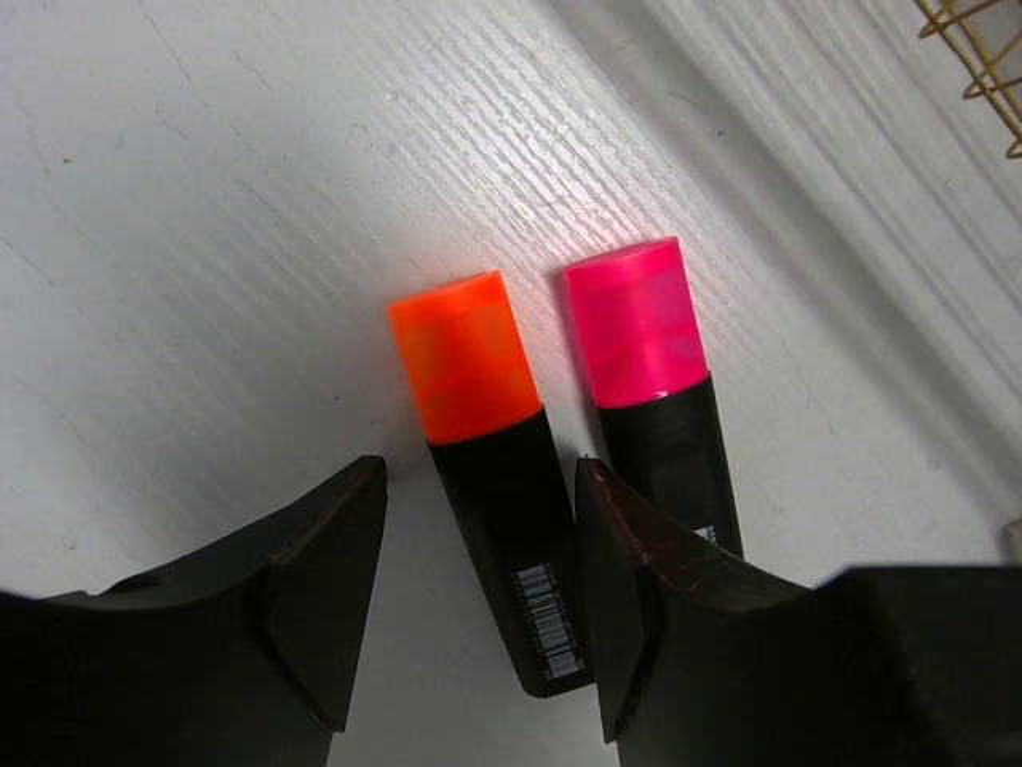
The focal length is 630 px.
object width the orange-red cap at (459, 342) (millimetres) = 25
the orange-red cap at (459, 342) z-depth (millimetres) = 130
